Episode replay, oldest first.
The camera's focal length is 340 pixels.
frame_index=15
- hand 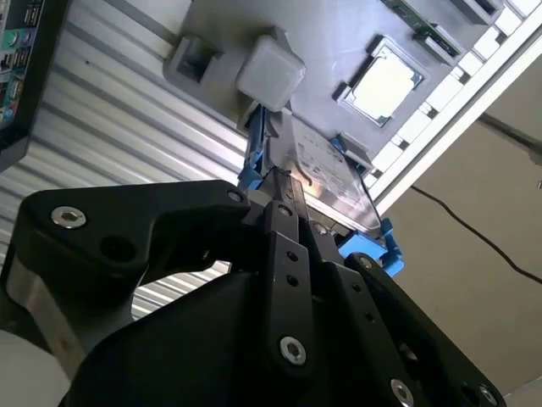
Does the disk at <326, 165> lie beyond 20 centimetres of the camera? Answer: Yep
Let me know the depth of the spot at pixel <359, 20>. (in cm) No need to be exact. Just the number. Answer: 28
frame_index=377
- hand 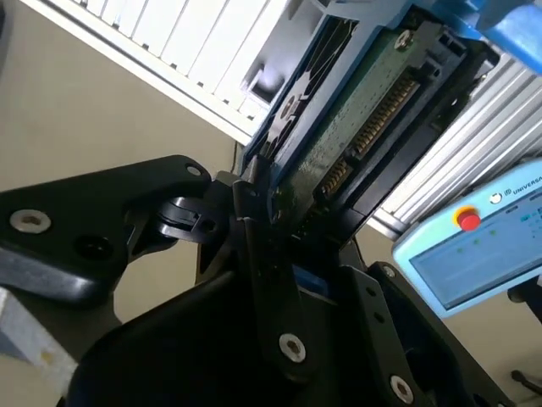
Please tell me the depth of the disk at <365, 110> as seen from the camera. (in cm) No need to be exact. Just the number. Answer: 10
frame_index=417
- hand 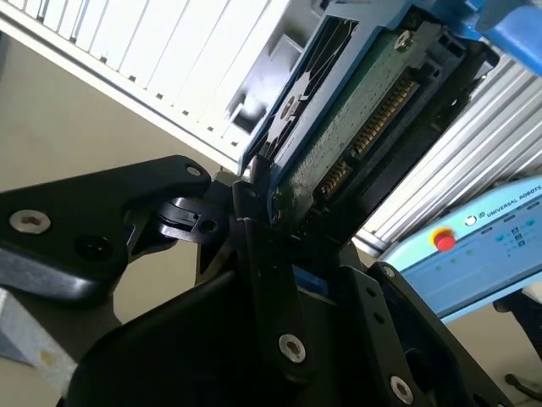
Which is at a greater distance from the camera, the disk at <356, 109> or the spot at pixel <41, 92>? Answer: spot at pixel <41, 92>
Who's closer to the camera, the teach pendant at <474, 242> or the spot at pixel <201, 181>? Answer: spot at pixel <201, 181>
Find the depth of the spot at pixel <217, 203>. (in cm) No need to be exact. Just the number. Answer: 11
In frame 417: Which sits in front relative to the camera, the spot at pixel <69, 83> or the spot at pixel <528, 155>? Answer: spot at pixel <528, 155>
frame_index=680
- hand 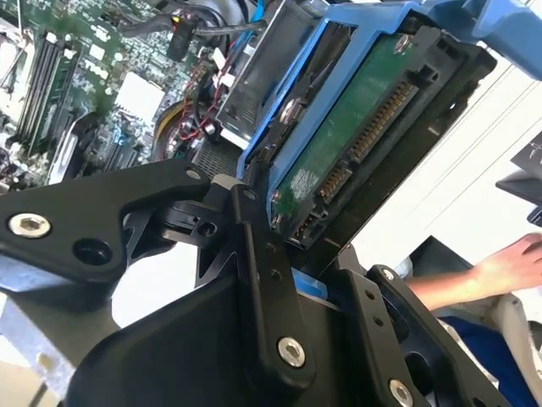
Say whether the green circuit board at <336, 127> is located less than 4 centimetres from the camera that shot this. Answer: Nope
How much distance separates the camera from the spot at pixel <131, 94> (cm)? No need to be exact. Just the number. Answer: 40
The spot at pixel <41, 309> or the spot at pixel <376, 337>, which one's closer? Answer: spot at pixel <41, 309>
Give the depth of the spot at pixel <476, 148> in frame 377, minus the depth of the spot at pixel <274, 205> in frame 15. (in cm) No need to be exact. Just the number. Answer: 36
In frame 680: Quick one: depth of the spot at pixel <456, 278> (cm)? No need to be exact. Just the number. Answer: 77
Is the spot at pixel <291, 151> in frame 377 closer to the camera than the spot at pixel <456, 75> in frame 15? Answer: Yep
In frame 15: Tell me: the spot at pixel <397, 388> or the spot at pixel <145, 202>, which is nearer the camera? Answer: spot at pixel <397, 388>
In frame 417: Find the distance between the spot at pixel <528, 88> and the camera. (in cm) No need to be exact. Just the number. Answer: 43
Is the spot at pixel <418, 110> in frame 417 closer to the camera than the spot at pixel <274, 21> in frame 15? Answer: Yep
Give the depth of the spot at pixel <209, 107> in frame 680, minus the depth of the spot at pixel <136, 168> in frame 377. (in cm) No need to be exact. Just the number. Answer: 26
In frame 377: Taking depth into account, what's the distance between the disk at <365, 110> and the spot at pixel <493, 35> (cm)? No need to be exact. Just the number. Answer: 4
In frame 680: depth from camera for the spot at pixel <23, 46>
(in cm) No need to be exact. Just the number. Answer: 37
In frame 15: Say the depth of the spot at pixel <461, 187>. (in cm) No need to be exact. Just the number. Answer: 132
